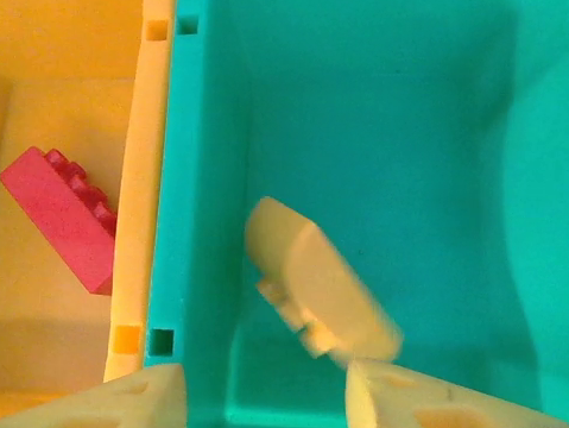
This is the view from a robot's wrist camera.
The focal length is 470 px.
(1) What's the as-the-crow-flies distance from the green bin at (474, 65) to point (213, 162)?
a: 7.8 cm b: 11.4 cm c: 16.6 cm
Solution: b
(2) Depth of the green bin at (474, 65) from the viewer?
a: 39.7 cm b: 8.6 cm c: 18.4 cm d: 4.0 cm
Solution: c
(3) Between point (213, 162) and point (44, 143), which is further from where the shot was taken?
a: point (213, 162) b: point (44, 143)
Solution: b
(4) Tell me the distance from the camera to point (98, 352).
a: 19.1 cm b: 9.1 cm
Solution: a
